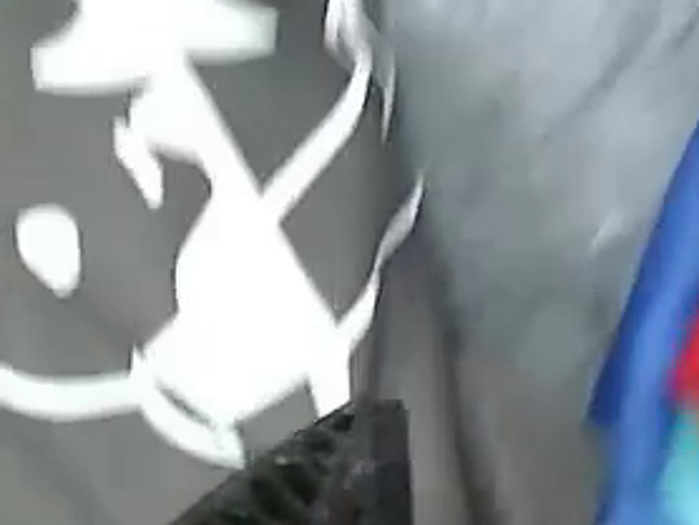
the olive shirt at (18,114) observed depth (cm)	21.0
range to the point at (413,23) (cm)	20.8
closer to camera (the point at (310,503) vs the point at (94,400))	point at (310,503)
Euclidean the point at (413,23)–the olive shirt at (18,114) (cm)	7.1
the point at (451,202) depth (cm)	21.5
